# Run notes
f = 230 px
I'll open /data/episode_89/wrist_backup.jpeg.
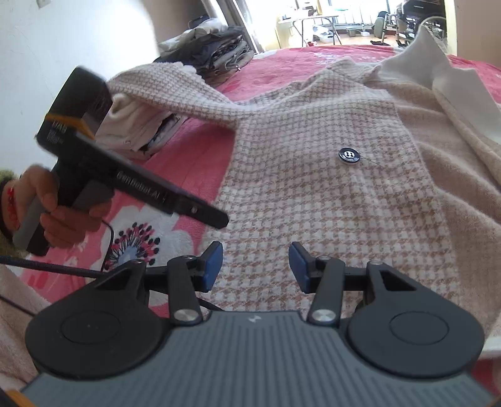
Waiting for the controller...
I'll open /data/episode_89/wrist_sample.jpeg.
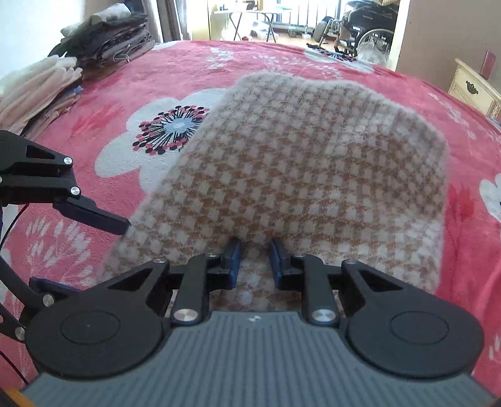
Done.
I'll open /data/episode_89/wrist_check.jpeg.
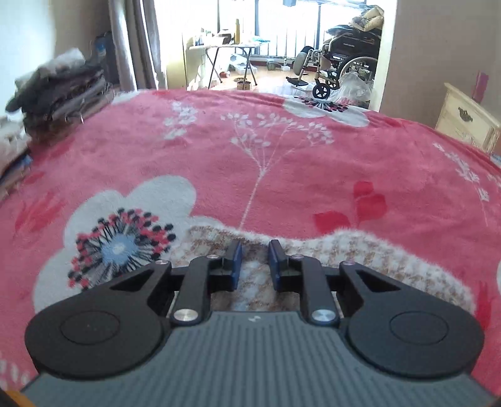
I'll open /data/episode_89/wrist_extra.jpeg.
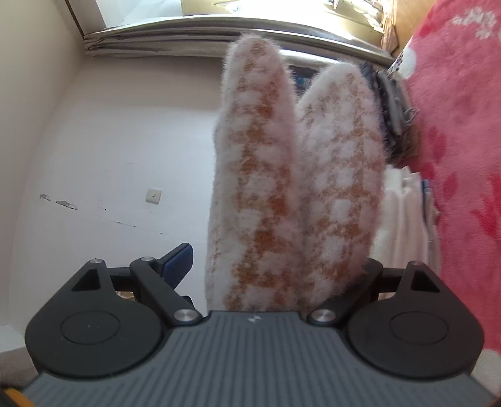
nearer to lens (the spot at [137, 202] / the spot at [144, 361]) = spot at [144, 361]
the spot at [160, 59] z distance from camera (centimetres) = 166.1
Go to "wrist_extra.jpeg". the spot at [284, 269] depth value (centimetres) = 7.3
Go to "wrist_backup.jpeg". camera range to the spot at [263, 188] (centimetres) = 27.4
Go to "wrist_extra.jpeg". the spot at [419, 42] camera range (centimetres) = 41.4
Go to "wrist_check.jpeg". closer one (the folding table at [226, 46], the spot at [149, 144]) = spot at [149, 144]
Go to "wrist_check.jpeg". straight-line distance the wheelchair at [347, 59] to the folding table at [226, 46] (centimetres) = 98.5
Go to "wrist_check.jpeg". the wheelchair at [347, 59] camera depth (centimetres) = 148.9
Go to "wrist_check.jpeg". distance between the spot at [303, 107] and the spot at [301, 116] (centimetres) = 4.8
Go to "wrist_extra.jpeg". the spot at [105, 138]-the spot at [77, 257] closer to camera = spot at [77, 257]
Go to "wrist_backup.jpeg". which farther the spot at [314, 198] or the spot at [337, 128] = spot at [337, 128]
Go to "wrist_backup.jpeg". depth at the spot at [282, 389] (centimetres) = 3.5
